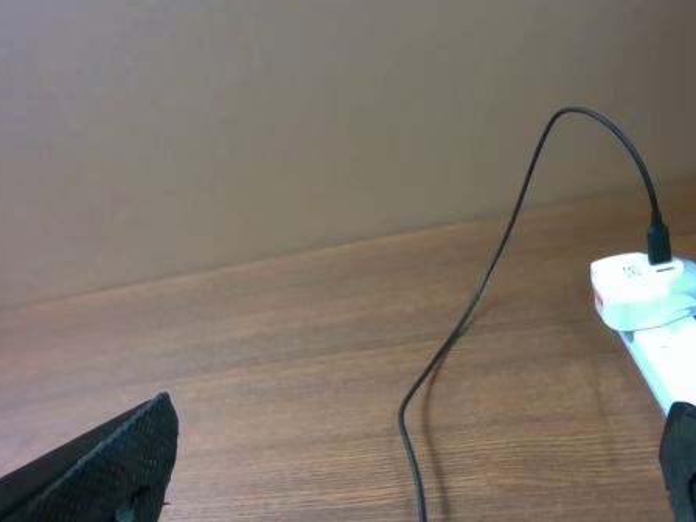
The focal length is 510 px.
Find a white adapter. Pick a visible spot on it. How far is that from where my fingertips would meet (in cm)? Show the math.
Where the fingertips would meet: at (418, 426), depth: about 9.5 cm
White adapter: at (647, 294), depth: about 33.1 cm
Ahead = object depth - fingertip depth = 33.1 - 9.5 = 23.6 cm
Right of the fingertips: about 15.0 cm
Down from the fingertips: about 0.0 cm
Straight-line distance = sqrt(ahead^2 + right^2 + down^2) = sqrt(23.6^2 + 15.0^2 + 0.0^2) = 28.0 cm
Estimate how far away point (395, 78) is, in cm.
56.2
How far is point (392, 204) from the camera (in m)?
0.629
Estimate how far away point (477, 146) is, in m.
0.593
